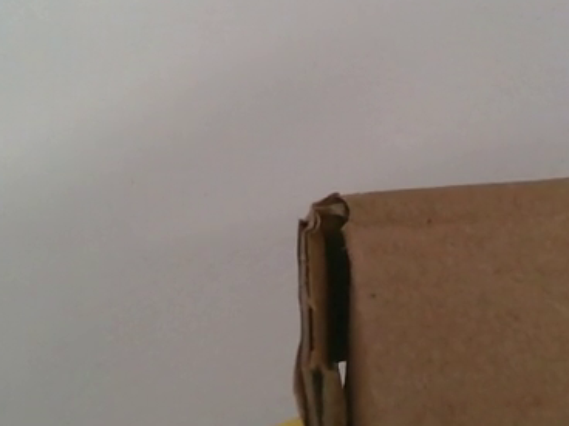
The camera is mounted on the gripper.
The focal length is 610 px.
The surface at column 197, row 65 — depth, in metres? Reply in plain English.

Close to 0.220 meters.

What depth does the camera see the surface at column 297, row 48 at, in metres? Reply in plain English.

I'd say 0.224 meters.

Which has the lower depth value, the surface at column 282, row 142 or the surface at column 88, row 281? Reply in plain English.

It's the surface at column 88, row 281.

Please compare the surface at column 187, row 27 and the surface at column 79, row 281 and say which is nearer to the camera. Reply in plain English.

The surface at column 79, row 281 is closer to the camera.

